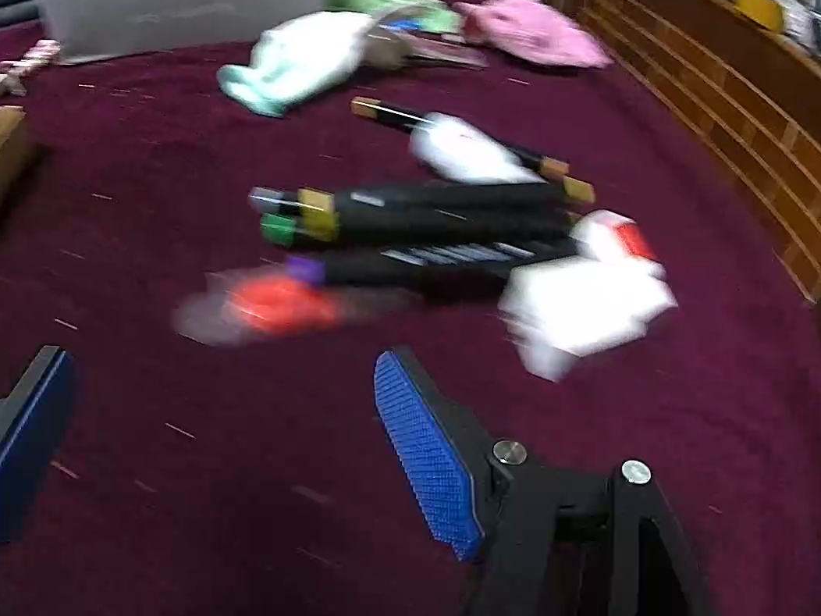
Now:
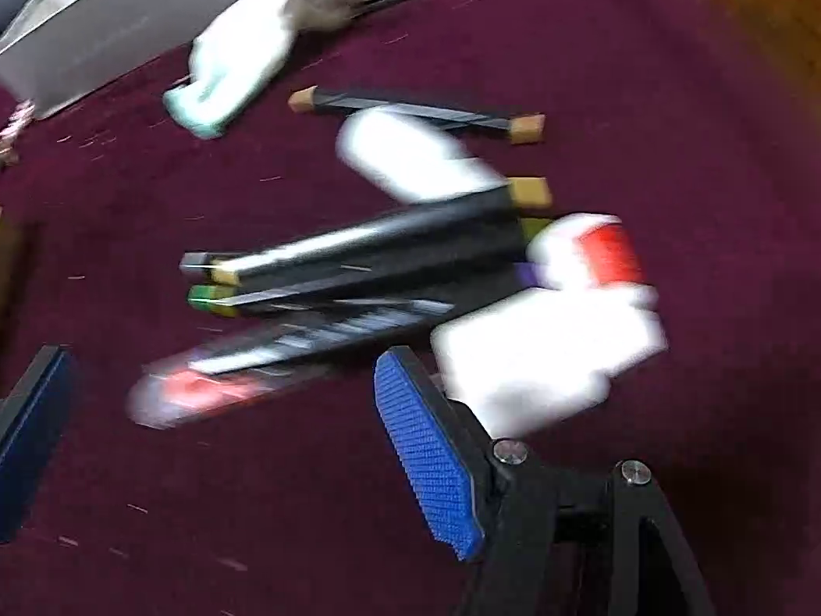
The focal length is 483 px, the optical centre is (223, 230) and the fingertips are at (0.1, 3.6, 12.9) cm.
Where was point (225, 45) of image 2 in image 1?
[293, 45]
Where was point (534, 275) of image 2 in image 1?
[580, 248]
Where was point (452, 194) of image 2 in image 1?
[523, 180]
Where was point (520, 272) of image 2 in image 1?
[570, 245]
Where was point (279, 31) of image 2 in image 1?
[349, 50]
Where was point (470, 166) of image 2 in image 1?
[525, 171]
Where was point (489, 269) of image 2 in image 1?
[547, 237]
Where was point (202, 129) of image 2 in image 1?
[260, 106]
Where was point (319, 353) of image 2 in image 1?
[422, 275]
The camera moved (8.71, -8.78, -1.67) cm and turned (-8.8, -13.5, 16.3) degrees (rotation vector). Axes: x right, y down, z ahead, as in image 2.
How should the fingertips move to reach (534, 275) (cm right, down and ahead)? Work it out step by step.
Match in image 1: (580, 248)
Lens distortion: too large to triangulate
Depth ≈ 15.3 cm
Right of the camera ≈ 11.7 cm
Down from the camera ≈ 1.7 cm
Offset = (right, down, depth) - fingertips = (11.7, 1.7, 15.3) - (0.1, 3.6, 12.9) = (11.6, -1.9, 2.4) cm
Between the fingers? no
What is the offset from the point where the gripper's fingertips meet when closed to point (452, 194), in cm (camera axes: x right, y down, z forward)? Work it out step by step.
Match in image 1: (523, 180)
Lens distortion: too large to triangulate
Depth ≈ 18.7 cm
Right of the camera ≈ 9.7 cm
Down from the camera ≈ -1.5 cm
Offset = (right, down, depth) - fingertips = (9.7, -1.5, 18.7) - (0.1, 3.6, 12.9) = (9.6, -5.1, 5.8) cm
Between the fingers? no
